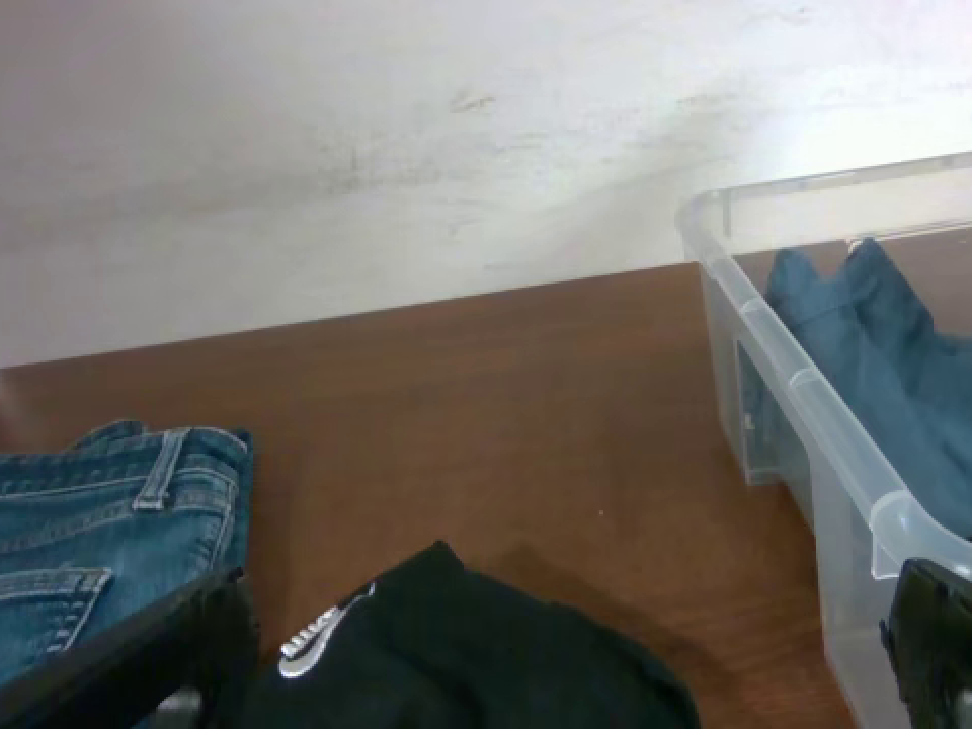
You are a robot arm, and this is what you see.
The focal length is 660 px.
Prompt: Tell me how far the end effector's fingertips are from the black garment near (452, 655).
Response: The gap is 6.5 inches.

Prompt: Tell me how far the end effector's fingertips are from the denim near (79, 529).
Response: The gap is 13.8 inches.

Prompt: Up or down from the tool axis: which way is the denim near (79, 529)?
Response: Go down.

